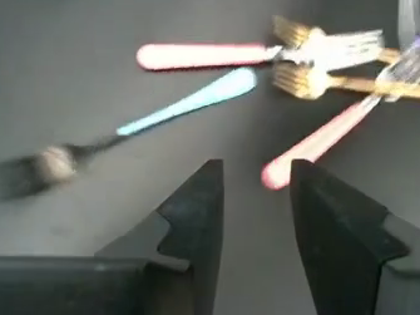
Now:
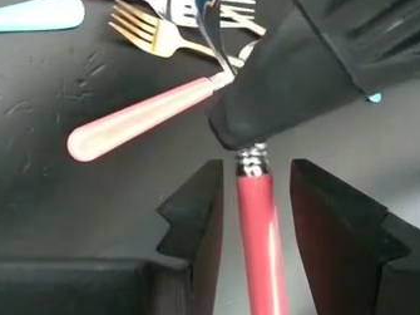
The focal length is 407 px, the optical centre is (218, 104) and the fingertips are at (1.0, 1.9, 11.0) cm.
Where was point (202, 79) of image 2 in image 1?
[354, 105]
